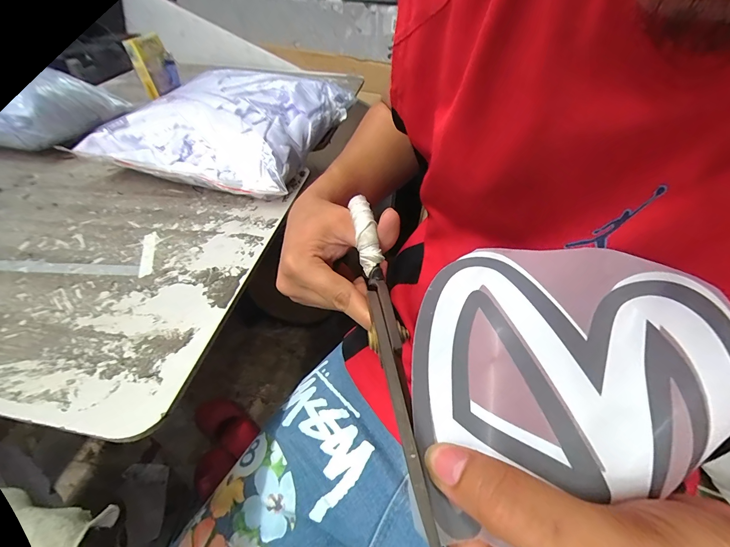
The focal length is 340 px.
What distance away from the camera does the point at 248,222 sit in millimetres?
409

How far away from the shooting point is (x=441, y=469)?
0.12m

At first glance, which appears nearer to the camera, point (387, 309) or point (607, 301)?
point (607, 301)

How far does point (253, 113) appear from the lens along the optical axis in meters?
0.47

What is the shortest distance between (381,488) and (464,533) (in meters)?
0.24

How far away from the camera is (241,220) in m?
0.41

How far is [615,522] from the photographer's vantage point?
0.09 metres

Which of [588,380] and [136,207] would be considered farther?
[136,207]

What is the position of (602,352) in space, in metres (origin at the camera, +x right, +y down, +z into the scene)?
(0.093, 0.031, 0.132)

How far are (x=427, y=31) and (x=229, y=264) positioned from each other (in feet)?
0.90

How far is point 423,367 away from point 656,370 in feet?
0.28

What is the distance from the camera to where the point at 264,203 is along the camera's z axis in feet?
1.44

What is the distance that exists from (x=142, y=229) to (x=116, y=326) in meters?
0.14

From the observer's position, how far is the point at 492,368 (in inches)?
6.04

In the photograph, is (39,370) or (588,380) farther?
(39,370)

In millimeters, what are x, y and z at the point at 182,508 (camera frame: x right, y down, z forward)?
(-444, 569, 818)

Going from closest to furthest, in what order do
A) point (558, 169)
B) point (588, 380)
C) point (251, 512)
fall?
point (588, 380), point (558, 169), point (251, 512)

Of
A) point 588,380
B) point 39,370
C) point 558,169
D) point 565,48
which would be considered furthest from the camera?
point 39,370

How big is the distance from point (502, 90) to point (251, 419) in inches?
41.09

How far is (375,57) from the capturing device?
3.377ft

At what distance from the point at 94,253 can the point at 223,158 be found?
0.18 metres

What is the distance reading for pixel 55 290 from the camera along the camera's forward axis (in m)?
0.33

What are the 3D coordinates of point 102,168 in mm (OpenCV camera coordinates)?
(-375, -151, 482)
